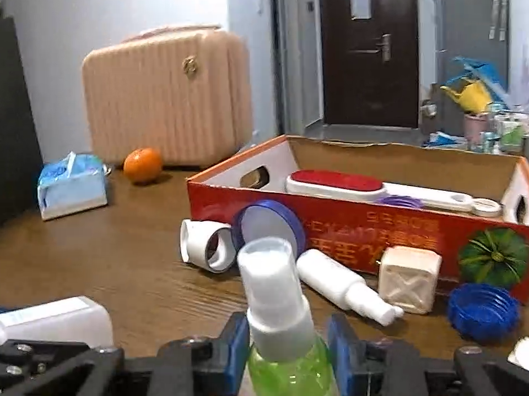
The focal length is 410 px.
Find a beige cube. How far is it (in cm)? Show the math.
Location: (408, 271)
Edges: (402, 308), (413, 247)
Size in pixels = √((413 - 402)² + (308 - 247)²) = 62 px
True size ≈ 4.7 cm
Depth = focal length · true size / size in pixels = 410 · 4.7 / 62 = 31.1 cm
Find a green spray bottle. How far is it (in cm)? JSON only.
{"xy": [289, 366], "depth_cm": 12.7}
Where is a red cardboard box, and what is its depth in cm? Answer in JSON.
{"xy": [500, 252], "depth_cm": 28.2}
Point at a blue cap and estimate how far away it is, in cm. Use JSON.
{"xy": [481, 311], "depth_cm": 26.1}
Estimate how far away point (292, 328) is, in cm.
12.4
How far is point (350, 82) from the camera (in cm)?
464.5
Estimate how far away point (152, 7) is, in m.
2.731
